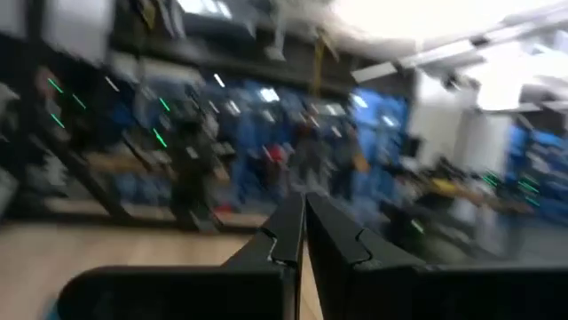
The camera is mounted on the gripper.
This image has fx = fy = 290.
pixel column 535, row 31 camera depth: 263 centimetres.
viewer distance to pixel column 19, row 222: 64 centimetres.
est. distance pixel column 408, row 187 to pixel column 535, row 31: 204 centimetres.
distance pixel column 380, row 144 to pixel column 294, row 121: 119 centimetres.
